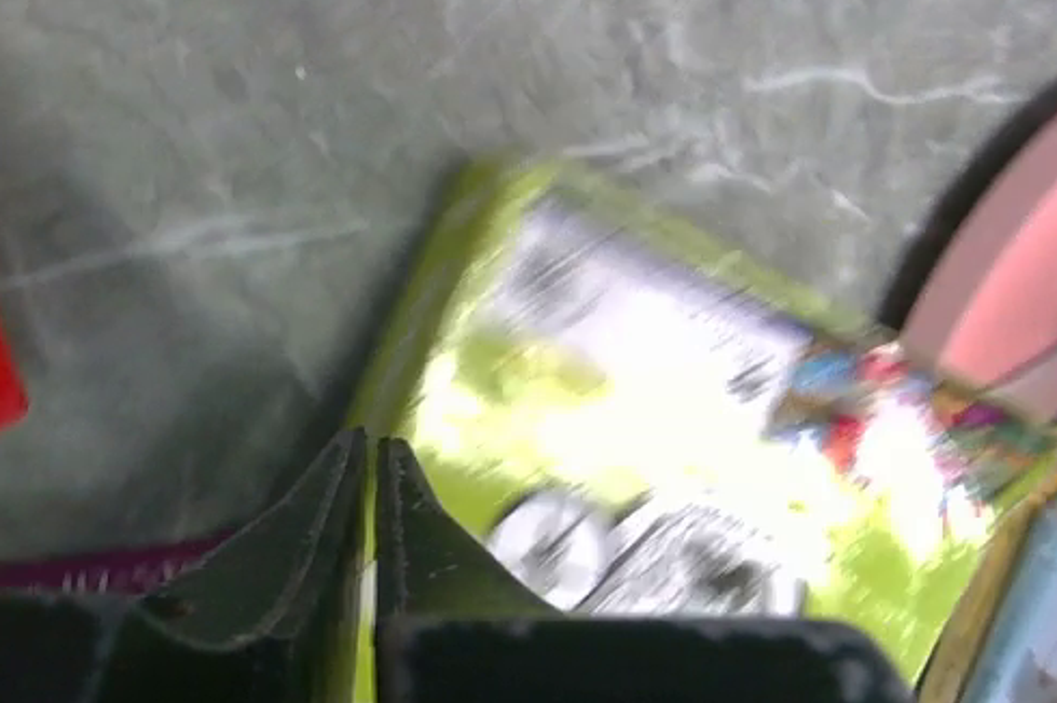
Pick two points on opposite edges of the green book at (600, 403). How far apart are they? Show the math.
Actual size: about 14.1 cm
Edges: (404, 296), (957, 598)
Apparent size = sqrt((957 - 404)^2 + (598 - 296)^2) = 630 px
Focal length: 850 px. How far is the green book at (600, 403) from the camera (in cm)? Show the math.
Distance = focal length * actual size / apparent size = 850 * 14.1 / 630 = 19.0 cm
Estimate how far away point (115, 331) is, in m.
0.159
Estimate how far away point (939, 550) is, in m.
0.186
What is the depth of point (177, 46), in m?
0.139
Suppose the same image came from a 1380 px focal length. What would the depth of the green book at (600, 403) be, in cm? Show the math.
Distance = focal length * actual size / apparent size = 1380 * 14.1 / 630 = 30.9 cm
